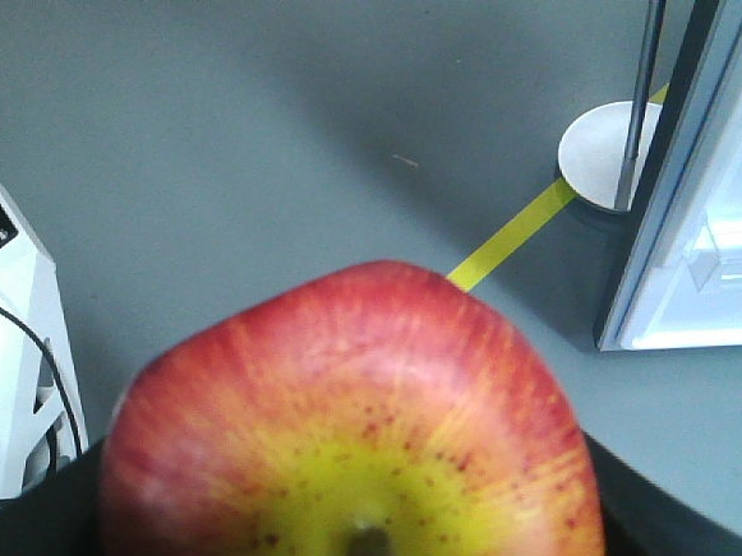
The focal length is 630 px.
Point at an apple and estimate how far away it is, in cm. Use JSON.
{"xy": [355, 434], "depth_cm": 8.2}
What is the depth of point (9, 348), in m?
0.525
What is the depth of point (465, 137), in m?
1.431
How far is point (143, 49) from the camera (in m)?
1.826
